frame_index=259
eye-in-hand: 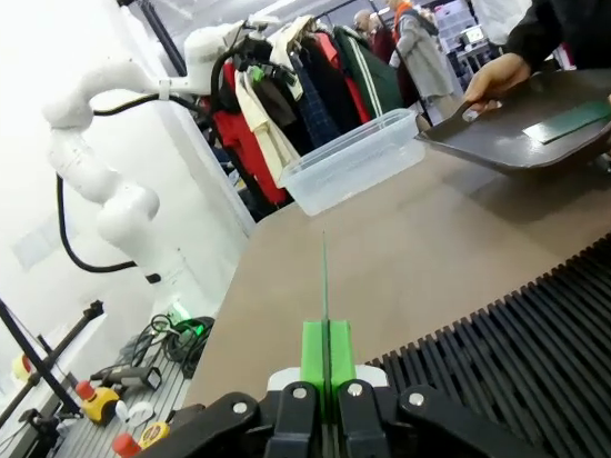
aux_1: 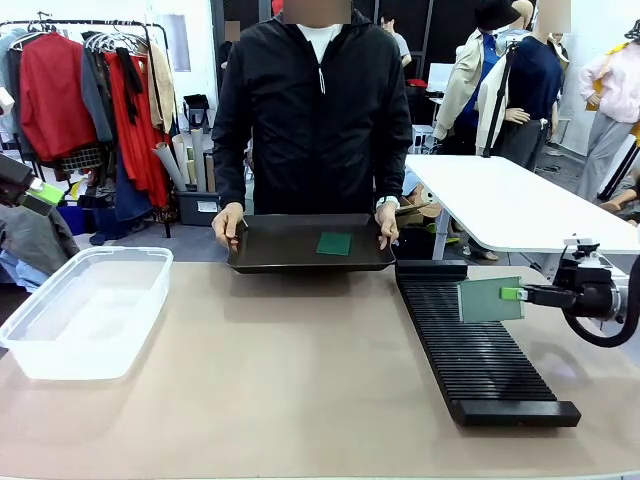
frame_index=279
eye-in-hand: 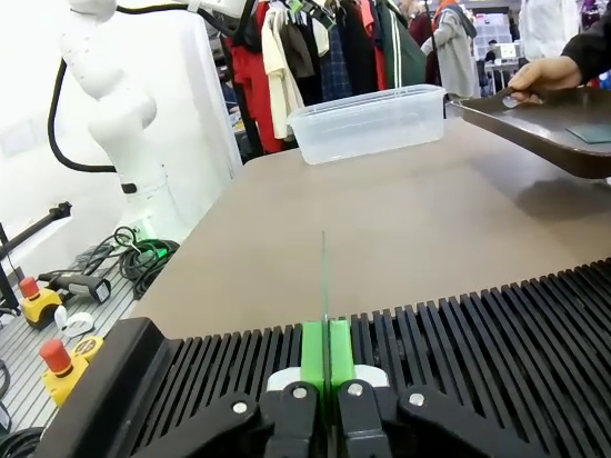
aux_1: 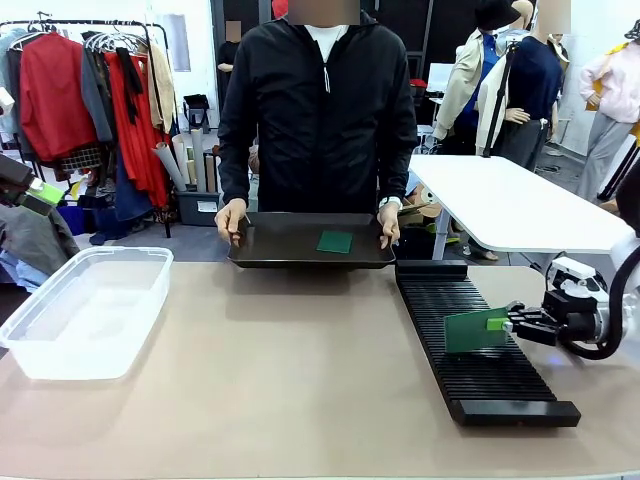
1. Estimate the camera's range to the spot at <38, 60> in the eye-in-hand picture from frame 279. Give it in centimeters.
175.4 centimeters
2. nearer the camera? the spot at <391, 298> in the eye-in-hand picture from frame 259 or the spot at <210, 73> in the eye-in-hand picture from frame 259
the spot at <391, 298> in the eye-in-hand picture from frame 259
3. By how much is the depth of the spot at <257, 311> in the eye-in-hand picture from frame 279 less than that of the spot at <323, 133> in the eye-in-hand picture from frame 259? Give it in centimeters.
163.8 centimeters
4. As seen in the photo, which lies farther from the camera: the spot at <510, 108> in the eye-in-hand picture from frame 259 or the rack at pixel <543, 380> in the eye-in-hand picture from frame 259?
the spot at <510, 108> in the eye-in-hand picture from frame 259
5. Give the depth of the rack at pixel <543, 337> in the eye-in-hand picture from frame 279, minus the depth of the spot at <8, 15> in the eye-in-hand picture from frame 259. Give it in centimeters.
-144.5 centimeters
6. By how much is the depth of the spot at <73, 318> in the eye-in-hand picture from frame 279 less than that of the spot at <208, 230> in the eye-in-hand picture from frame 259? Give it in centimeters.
143.3 centimeters
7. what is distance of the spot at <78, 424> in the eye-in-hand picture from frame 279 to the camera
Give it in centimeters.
19.1 centimeters
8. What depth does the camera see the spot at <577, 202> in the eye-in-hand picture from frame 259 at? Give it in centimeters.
38.2 centimeters
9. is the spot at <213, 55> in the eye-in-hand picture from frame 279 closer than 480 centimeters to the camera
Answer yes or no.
yes
